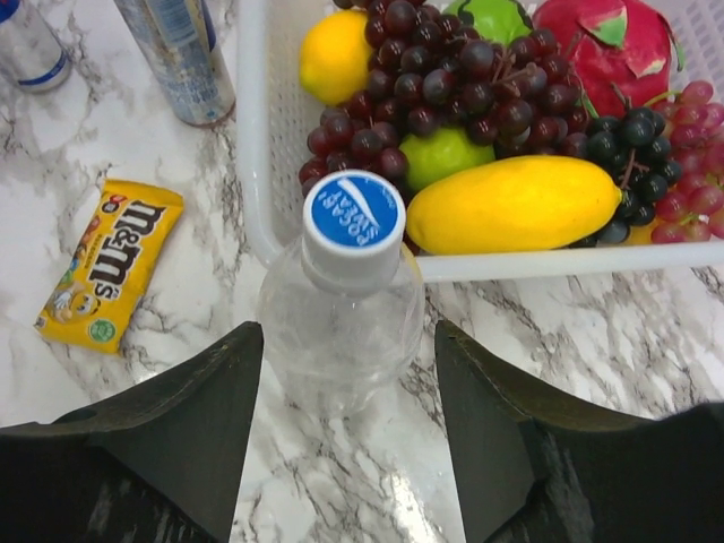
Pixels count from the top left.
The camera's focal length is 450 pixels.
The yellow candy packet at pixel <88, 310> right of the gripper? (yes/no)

no

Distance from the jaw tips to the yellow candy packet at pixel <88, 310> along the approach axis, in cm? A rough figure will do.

~9 cm

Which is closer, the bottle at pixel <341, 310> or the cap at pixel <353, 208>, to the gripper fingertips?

the bottle

